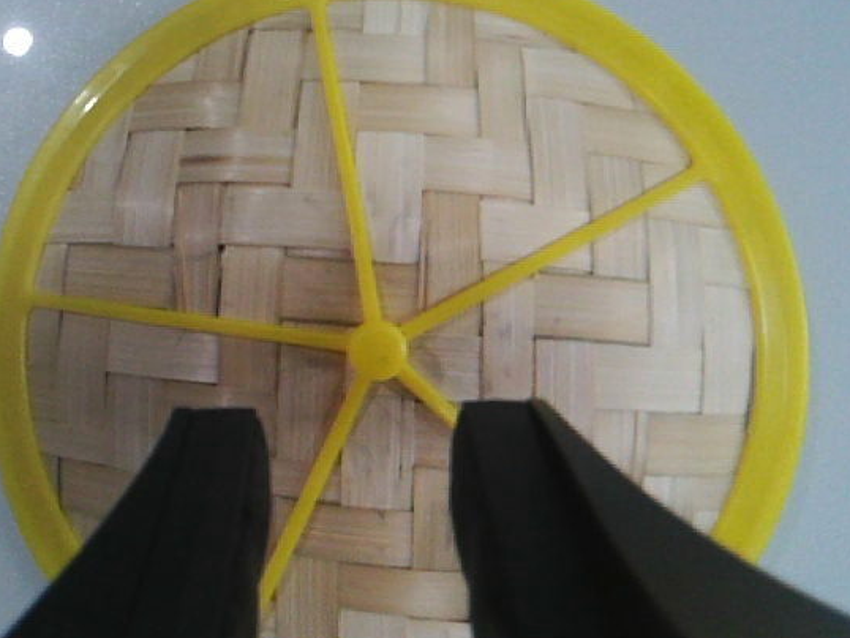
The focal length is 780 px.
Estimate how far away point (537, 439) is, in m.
0.102
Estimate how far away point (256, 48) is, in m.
0.214
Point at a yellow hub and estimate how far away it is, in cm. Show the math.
Pixel: (376, 348)
Endpoints: (348, 351), (406, 351)
Size in pixels = 406 - 348 = 58 px
Physical size ≈ 1.4 cm
Distance = focal length * physical size / size in pixels = 780 * 1.4 / 58 = 18.8 cm
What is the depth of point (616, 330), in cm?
19.4
